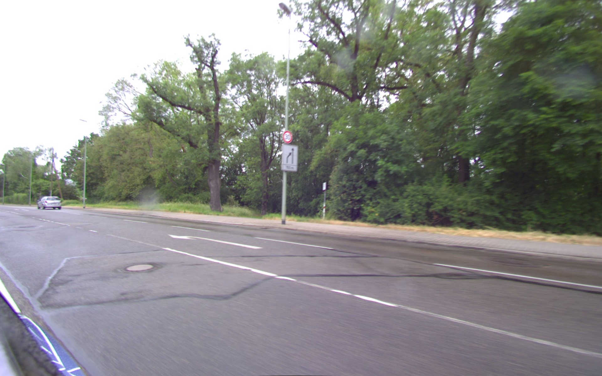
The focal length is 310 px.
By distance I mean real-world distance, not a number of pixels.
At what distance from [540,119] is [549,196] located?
16.3 feet

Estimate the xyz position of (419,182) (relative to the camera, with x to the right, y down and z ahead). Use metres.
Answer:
(5.53, -0.18, 14.10)

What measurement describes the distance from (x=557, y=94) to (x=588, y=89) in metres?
0.72

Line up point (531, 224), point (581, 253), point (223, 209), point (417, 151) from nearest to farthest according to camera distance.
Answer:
point (581, 253)
point (531, 224)
point (417, 151)
point (223, 209)

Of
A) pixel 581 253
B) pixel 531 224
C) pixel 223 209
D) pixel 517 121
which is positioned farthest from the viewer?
pixel 223 209

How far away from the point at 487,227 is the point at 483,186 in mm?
1830

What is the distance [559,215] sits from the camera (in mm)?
12689

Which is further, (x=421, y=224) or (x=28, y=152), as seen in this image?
(x=28, y=152)

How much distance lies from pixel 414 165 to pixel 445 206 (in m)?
2.22

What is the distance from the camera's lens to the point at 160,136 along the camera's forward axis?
4871cm

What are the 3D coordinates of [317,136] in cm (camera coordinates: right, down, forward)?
(241, -548, 3511)

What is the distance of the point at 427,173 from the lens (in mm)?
15863

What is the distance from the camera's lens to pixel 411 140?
15053 millimetres

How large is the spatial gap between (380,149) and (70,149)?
68.5m

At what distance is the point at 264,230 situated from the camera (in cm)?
1278

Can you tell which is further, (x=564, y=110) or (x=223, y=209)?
(x=223, y=209)

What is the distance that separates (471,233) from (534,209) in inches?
154

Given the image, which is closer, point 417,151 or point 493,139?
point 493,139

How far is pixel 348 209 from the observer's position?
16746 millimetres

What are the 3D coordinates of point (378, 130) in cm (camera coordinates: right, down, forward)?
(409, -271, 1556)

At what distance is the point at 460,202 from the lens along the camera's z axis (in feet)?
43.7

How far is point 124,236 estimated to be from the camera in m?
9.92

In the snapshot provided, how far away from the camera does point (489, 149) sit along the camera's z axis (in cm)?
1223
